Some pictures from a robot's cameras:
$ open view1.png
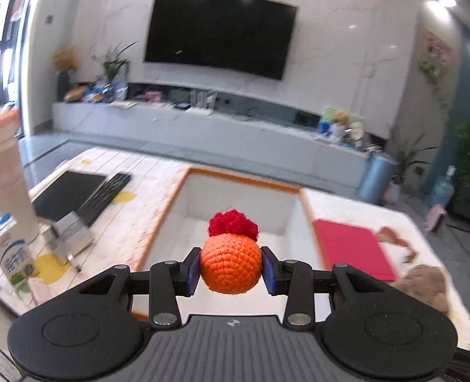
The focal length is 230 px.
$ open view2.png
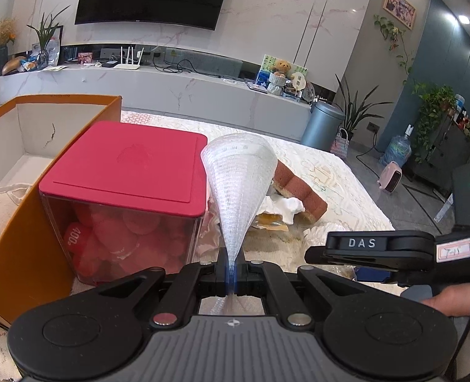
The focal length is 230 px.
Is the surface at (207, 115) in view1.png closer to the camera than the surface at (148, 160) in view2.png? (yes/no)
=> no
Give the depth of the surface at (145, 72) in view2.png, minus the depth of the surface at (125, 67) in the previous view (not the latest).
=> -0.29 m
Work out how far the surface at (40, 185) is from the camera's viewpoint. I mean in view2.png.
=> 0.11 m
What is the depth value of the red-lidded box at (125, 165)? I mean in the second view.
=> 0.15 m
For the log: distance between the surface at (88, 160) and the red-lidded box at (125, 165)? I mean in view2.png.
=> 0.03 m
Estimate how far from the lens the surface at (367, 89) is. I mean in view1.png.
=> 1.63 m
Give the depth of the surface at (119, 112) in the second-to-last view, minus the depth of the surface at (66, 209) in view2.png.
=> 1.58 m
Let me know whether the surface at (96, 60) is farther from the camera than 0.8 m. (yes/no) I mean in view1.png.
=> yes
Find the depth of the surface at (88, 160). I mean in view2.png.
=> 0.14 m
